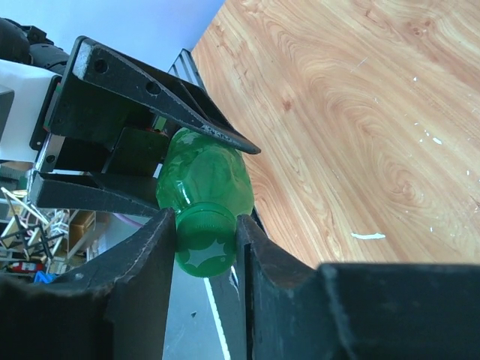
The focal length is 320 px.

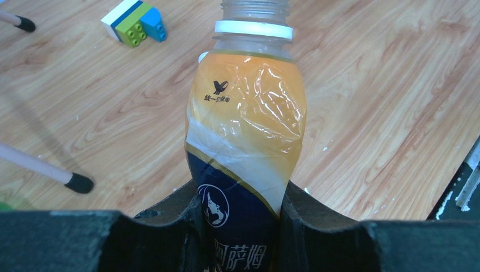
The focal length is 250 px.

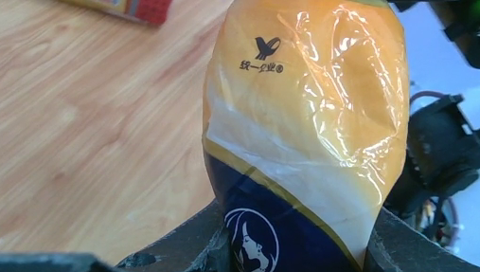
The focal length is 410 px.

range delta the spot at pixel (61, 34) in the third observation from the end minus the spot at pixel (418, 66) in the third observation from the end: 11.7 inches
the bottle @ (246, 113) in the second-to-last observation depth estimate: 3.3 inches
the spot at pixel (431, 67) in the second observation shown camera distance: 14.4 inches
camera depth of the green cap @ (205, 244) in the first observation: 5.5 inches
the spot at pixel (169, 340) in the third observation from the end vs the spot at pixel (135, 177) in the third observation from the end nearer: the spot at pixel (135, 177) in the third observation from the end
